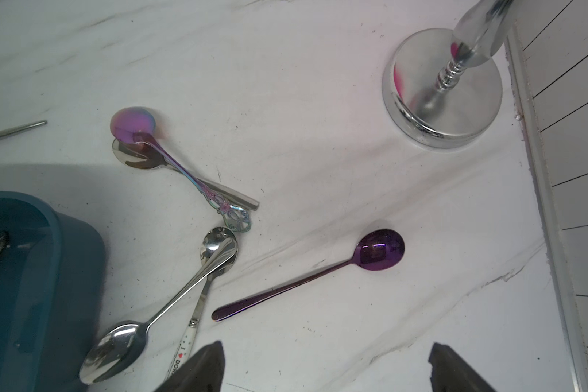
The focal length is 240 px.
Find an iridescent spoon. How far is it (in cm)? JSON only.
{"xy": [132, 123], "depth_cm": 27.0}
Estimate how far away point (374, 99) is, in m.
0.310
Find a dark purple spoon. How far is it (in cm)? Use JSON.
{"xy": [378, 252], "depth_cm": 25.2}
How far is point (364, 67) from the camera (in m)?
0.318
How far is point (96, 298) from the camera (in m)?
0.239
